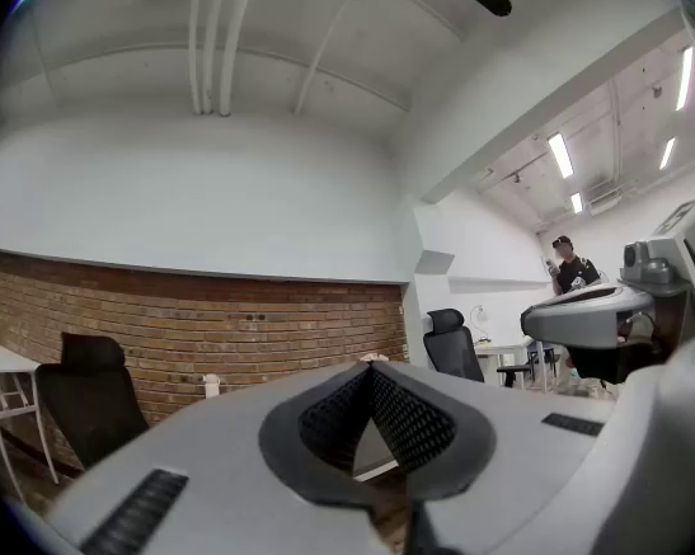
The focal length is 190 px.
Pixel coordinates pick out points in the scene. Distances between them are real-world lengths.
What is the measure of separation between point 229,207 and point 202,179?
30.9 cm

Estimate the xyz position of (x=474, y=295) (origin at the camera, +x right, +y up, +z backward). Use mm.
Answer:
(1455, -227, -1928)

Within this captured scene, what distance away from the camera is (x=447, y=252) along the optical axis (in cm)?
146.9

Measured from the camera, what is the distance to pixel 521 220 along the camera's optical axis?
3.554 metres

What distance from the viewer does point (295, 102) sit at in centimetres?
146.4

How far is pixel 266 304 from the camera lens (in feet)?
3.845

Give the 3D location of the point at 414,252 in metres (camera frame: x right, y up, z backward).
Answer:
(0.532, 0.199, -1.444)

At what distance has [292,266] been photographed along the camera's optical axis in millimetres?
1165

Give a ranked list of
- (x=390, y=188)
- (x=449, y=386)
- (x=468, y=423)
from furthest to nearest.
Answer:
1. (x=390, y=188)
2. (x=449, y=386)
3. (x=468, y=423)

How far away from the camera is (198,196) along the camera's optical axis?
1019 mm

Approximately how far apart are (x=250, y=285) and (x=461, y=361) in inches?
60.07

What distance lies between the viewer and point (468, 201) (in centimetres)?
242.4

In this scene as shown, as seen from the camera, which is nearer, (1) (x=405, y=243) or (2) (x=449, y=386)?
(2) (x=449, y=386)

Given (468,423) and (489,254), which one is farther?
(489,254)

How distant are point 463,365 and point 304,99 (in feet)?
9.016

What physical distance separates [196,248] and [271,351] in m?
0.736

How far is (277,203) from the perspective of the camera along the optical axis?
1.236m

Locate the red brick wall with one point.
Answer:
[153, 319]
